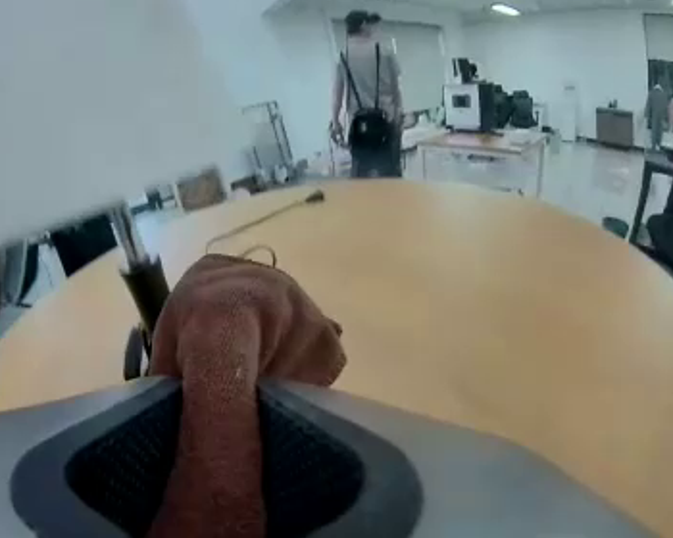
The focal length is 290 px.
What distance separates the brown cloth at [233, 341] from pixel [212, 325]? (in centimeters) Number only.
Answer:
0.9
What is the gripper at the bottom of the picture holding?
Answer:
A reddish-brown cloth
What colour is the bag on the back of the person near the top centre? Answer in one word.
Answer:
Black
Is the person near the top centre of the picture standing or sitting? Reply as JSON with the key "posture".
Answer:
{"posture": "standing"}
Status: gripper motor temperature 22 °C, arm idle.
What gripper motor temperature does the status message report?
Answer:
The gripper motor temperature is 22 °C.
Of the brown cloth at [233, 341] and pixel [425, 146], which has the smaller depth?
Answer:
brown cloth at [233, 341]
